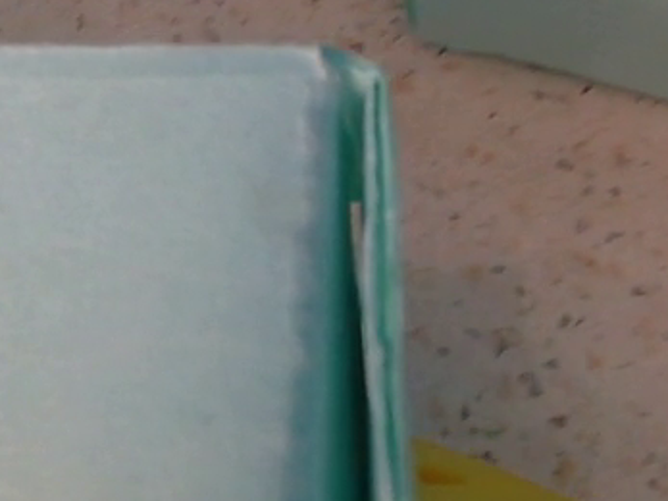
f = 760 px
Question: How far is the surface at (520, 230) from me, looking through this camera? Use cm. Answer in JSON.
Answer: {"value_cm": 13.7}

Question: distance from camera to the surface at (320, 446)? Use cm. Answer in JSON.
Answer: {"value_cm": 4.0}

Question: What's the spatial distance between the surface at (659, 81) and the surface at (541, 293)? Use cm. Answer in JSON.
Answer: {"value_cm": 4.2}

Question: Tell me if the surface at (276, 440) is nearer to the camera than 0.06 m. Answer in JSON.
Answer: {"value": true}

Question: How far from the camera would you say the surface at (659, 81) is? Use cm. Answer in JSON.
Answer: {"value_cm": 12.8}

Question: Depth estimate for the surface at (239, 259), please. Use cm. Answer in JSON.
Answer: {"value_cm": 4.3}

